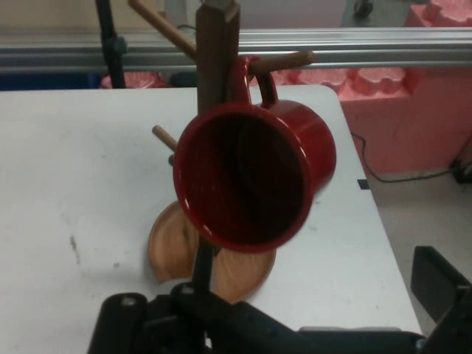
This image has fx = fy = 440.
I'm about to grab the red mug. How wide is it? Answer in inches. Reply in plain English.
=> The red mug: about 3.7 inches.
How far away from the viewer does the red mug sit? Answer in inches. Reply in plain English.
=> 14.7 inches, roughly.
